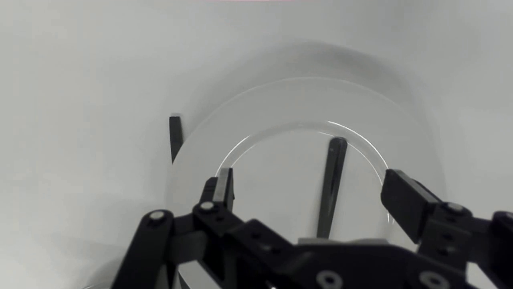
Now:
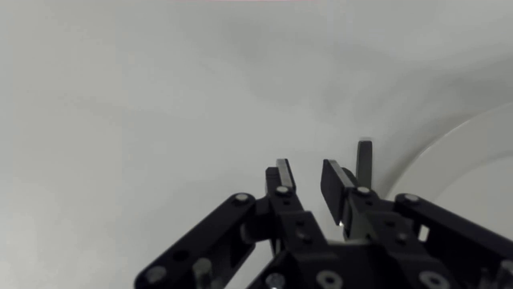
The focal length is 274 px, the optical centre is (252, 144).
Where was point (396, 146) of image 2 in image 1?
[203, 117]
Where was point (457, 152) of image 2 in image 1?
[250, 122]
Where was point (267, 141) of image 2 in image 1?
[94, 111]
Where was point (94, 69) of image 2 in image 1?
out of view
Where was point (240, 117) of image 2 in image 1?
[69, 91]
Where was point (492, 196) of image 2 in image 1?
[287, 161]
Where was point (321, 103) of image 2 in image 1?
[135, 80]
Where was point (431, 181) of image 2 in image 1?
[229, 147]
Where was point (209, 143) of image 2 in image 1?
[46, 113]
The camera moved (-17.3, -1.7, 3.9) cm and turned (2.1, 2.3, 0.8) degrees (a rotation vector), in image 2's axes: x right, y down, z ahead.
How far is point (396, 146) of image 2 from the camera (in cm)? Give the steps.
In image 1: (203, 117)
Lens distortion: small
With the camera's turn undone = (203, 117) rotated by (-2.1, -2.3, -0.8) degrees = (191, 128)
Parallax in x = 191 - 396 = -205 px
Pixels from centre = 191 - 252 = -61 px
Depth = (focal length × move right - pixels from centre × move ahead) / parallax = (274 × (-17.3) - (-61) × 3.9) / (-205) = (-4740.2 - (-237.9)) / (-205) = -4502.3 / (-205) = 22.0 cm
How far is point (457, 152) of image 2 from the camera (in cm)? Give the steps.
In image 1: (250, 122)
Lens distortion: small
With the camera's turn undone = (250, 122) rotated by (-2.1, -2.3, -0.8) degrees = (239, 132)
Parallax in x = 239 - 457 = -218 px
Pixels from centre = 239 - 252 = -13 px
Depth = (focal length × move right - pixels from centre × move ahead) / parallax = (274 × (-17.3) - (-13) × 3.9) / (-218) = (-4740.2 - (-50.7)) / (-218) = -4689.5 / (-218) = 21.5 cm
